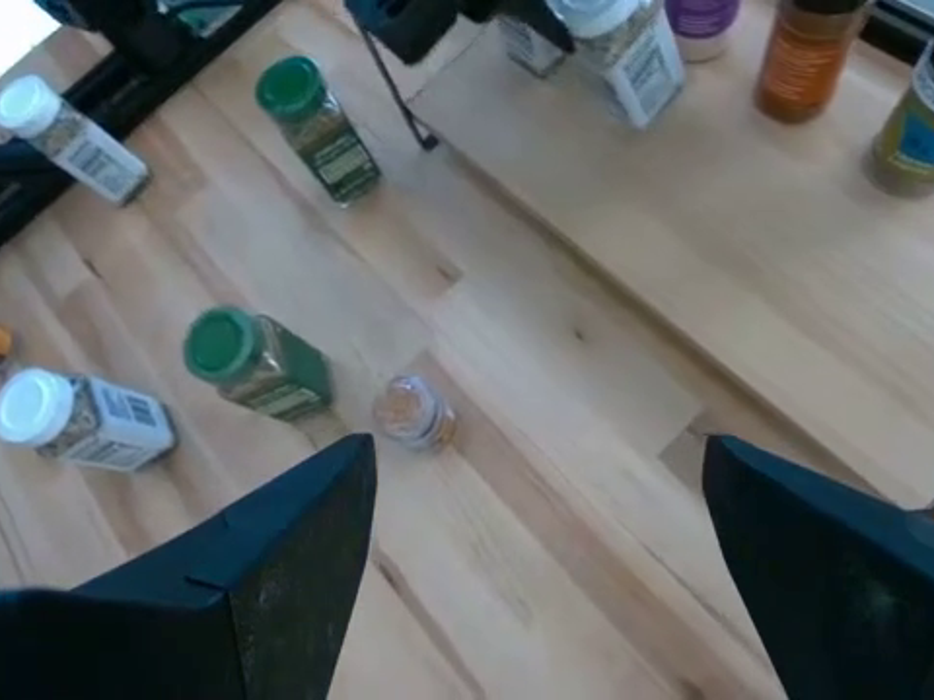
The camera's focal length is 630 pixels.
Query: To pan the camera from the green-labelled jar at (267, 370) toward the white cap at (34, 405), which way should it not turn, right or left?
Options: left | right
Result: right
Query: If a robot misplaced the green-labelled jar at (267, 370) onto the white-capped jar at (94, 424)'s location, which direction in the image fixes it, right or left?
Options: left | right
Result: right
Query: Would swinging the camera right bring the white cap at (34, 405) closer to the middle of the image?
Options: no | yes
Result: no
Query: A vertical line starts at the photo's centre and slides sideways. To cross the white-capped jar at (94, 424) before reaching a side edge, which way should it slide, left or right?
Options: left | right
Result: left
